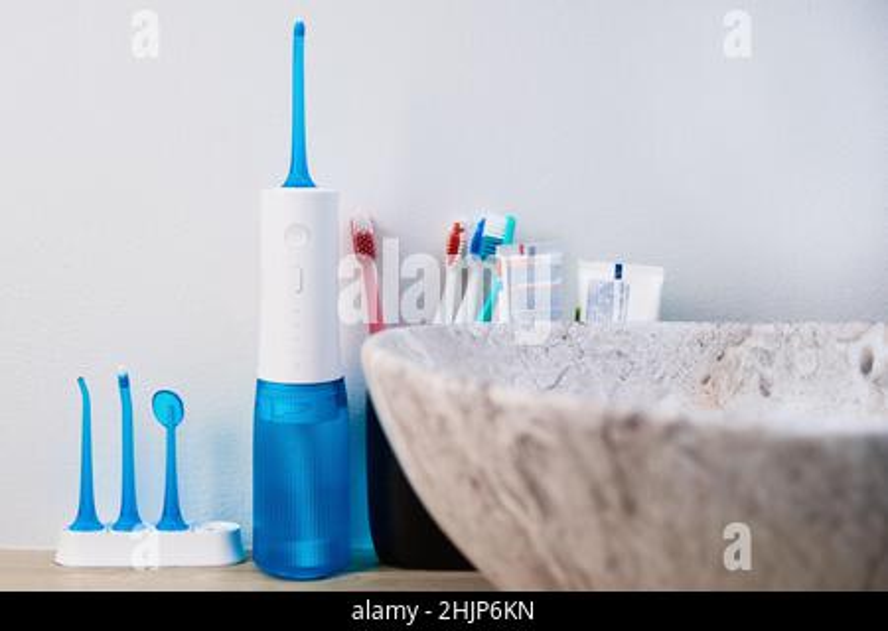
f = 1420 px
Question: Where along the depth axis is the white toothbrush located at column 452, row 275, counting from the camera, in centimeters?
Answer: 81.1 cm

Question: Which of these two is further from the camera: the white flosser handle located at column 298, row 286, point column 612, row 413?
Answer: the white flosser handle located at column 298, row 286

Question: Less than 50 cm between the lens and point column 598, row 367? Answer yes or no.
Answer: no

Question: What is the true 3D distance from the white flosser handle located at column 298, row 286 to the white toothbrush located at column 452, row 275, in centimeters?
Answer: 10.1 cm

